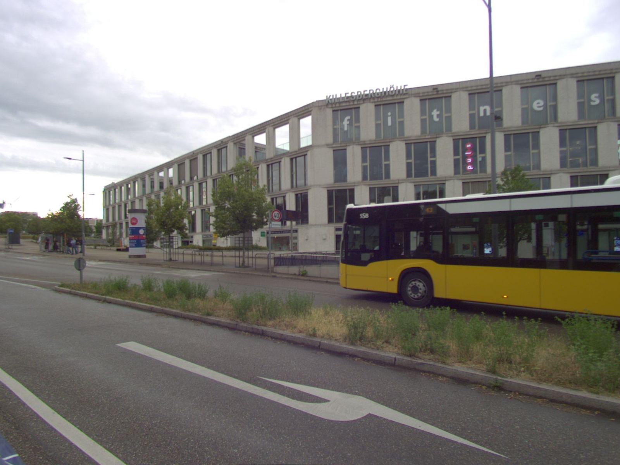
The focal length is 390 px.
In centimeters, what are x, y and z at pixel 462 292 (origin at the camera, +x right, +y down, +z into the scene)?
(375, 144, 985)

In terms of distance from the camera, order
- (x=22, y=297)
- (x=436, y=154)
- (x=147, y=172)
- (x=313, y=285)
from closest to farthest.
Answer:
(x=22, y=297) < (x=313, y=285) < (x=436, y=154) < (x=147, y=172)

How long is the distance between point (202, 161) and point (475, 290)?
2072 inches

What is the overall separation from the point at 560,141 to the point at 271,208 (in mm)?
26633

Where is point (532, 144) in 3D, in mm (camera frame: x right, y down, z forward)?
(19373, -7513, 35111)

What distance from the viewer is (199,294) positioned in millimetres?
9302

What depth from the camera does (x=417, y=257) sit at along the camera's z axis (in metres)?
10.8

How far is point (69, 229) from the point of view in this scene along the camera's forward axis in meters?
41.6

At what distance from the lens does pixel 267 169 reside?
45.7 metres

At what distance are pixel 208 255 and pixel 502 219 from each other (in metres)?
27.2

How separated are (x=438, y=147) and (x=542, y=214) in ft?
97.5

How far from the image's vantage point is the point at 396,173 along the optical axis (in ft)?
123

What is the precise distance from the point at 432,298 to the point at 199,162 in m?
51.9

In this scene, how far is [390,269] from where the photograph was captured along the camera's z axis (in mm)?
11216

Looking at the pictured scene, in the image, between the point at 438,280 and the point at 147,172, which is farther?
the point at 147,172

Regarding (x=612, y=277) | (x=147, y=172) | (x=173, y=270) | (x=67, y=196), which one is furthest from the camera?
(x=147, y=172)

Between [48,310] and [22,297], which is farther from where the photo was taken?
[22,297]

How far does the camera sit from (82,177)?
36.9 metres

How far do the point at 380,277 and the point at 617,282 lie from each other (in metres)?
5.27

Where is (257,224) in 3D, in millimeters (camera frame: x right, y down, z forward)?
(-3355, -501, 24289)

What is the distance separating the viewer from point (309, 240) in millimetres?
40019

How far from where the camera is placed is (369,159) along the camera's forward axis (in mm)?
38586

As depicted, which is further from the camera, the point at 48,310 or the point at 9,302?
the point at 9,302
